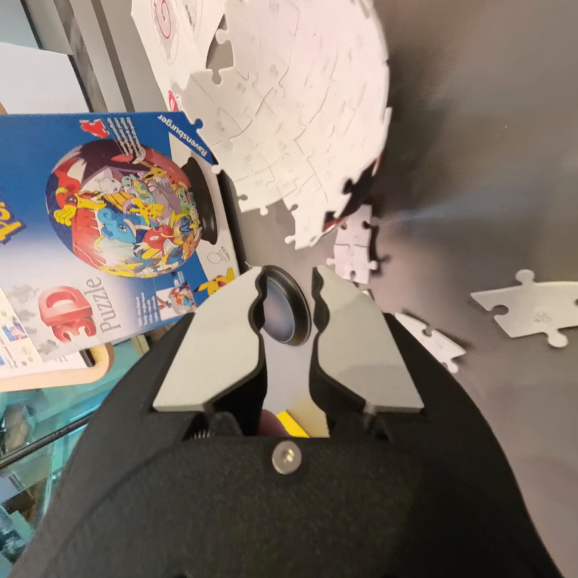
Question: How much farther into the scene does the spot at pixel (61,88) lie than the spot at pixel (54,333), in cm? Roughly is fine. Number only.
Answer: 294

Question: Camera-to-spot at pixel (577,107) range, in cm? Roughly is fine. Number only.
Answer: 8

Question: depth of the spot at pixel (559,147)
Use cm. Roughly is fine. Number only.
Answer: 9

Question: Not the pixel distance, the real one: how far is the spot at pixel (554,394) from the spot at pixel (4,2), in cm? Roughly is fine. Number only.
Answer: 610

